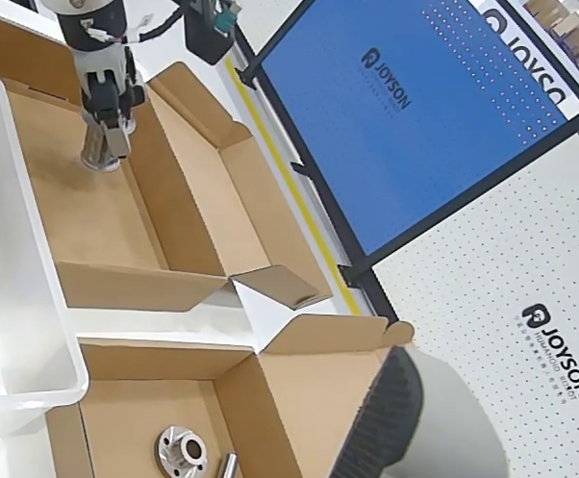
| more distant: the flange located at 182,456 or the panels located at 486,289 | the panels |
| depth at the spot at 395,149 | 2.49 m |
| the spot at 408,22 depth estimate | 2.49 m |
| the spot at 556,425 distance to camera | 1.87 m |
| camera range to the spot at 407,184 | 2.45 m |
| the spot at 499,201 distance from lens | 2.24 m |
